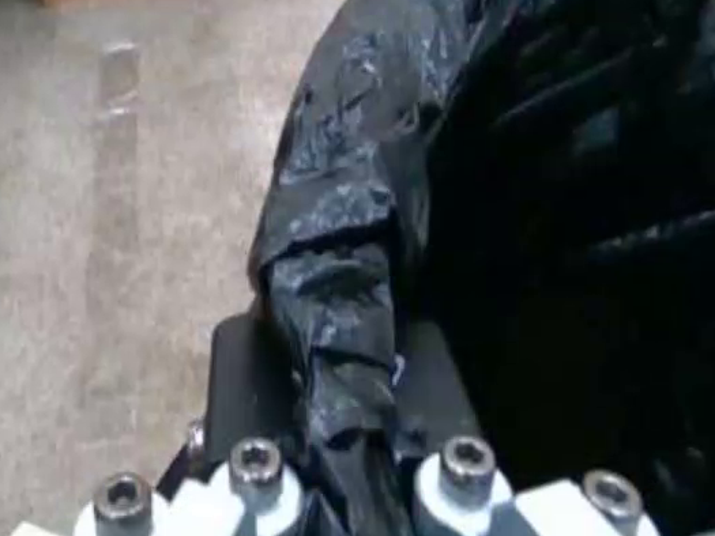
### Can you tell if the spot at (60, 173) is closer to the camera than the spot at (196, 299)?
No

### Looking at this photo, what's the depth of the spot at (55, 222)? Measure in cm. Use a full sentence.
The spot at (55, 222) has a depth from the camera of 62.3 cm.

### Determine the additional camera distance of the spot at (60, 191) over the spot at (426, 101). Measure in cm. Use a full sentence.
From the viewpoint, the spot at (60, 191) is farther than the spot at (426, 101) by approximately 52.6 cm.

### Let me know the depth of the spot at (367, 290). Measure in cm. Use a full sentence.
The range from the camera to the spot at (367, 290) is 10.7 cm.

